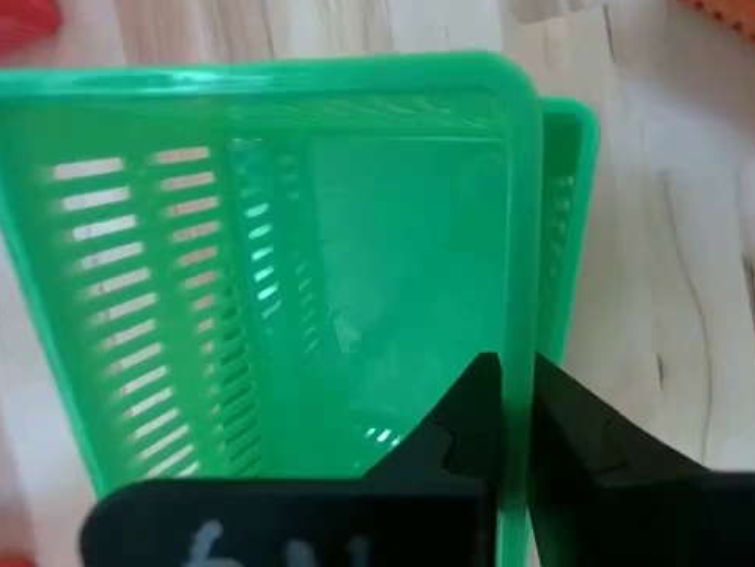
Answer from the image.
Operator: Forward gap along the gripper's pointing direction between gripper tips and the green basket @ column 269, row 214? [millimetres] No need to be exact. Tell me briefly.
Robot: Around 84 mm forward.
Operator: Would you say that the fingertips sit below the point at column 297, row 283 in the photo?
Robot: Yes.
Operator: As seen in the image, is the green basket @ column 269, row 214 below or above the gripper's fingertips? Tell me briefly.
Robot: In the image, the green basket @ column 269, row 214 is above the gripper's fingertips.
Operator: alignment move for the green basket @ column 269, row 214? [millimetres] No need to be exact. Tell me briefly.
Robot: Move the gripper 76 mm left and 15 mm up.
